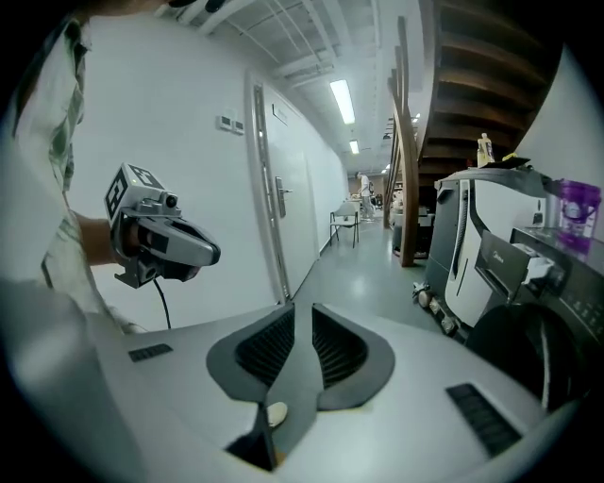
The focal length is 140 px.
Query: Would the spot at column 380, row 315 be farther from the viewpoint than the spot at column 322, row 158? Reply YES or NO.
Result: NO
Query: Straight-line distance, the spot at column 305, row 249 to the spot at column 380, row 315? Give it in cm. Digits only.
Result: 106
Query: How far away does the spot at column 226, row 191 sit from the point where this was shot? Give it in cm. Digits only.
Result: 78
Query: the depth at the spot at column 284, row 250? Give it in cm. Digits only.
Result: 127
Query: If I'm looking through this camera, how far away is the spot at column 305, row 249? Give it in cm. Digits only.
Result: 172
Query: Please report the distance between the lens and the spot at column 383, row 270. Give it in cm. Digits only.
Result: 165
Query: Judging from the image, how far is the spot at column 383, row 270 from the spot at column 284, row 250? Give it in cm. Digits only.
Result: 128
